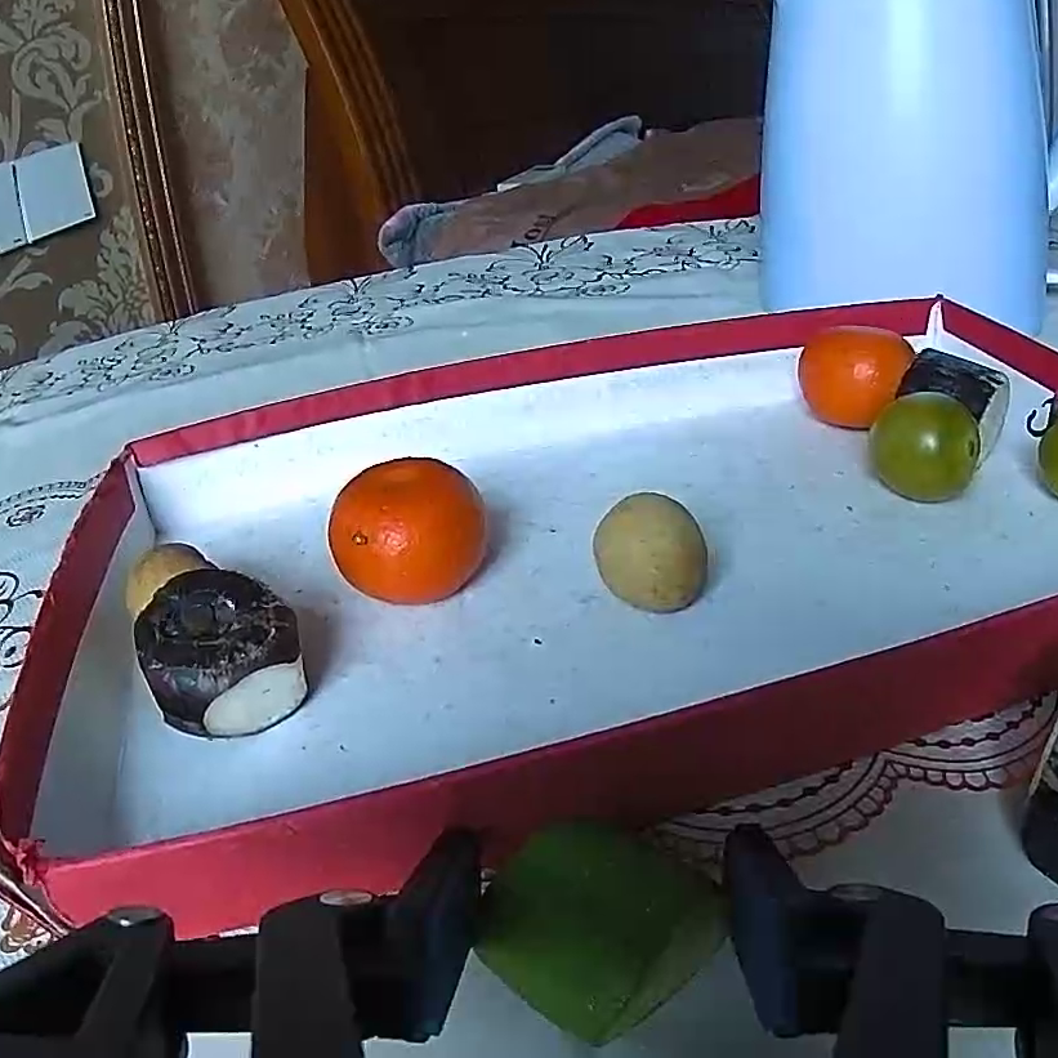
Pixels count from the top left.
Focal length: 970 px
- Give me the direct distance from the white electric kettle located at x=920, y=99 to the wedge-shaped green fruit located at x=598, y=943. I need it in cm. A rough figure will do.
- Roughly 39 cm in a straight line.
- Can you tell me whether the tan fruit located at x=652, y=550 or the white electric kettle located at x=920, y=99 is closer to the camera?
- The closer one is the tan fruit.
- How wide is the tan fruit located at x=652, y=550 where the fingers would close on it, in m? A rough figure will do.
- About 0.03 m.
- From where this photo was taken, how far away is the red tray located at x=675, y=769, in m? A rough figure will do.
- Close to 0.17 m.
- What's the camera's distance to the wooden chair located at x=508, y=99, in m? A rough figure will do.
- Roughly 1.29 m.
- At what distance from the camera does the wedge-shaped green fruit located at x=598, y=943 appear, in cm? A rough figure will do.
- 13 cm.
